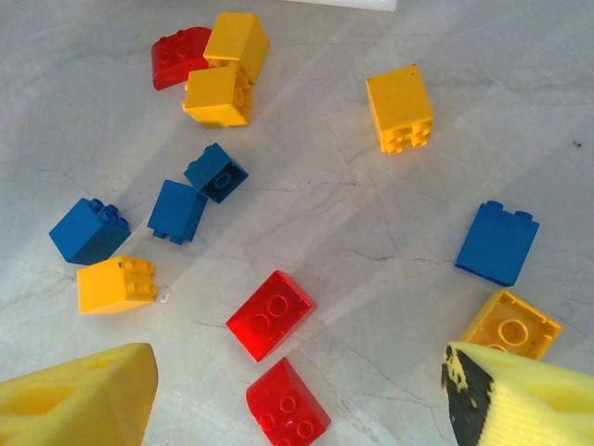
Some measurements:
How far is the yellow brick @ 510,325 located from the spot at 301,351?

4.8 inches.

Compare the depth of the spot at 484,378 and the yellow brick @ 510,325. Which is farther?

The yellow brick @ 510,325.

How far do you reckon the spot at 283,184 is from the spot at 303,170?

0.7 inches.

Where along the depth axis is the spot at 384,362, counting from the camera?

8.6 inches.

